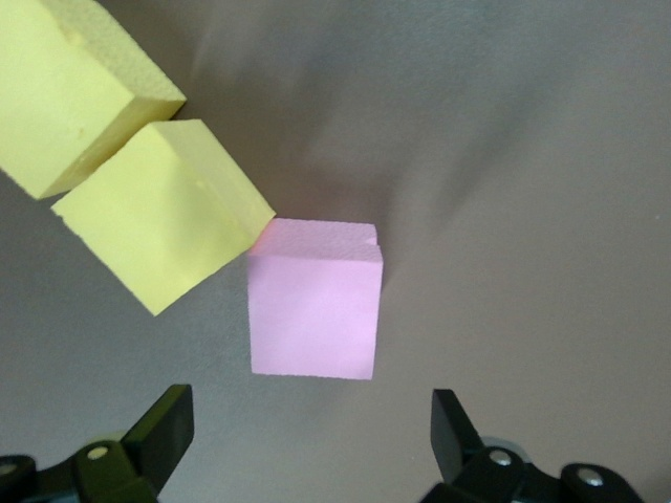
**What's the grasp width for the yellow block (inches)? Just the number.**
3.1

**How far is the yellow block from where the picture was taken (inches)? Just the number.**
6.7

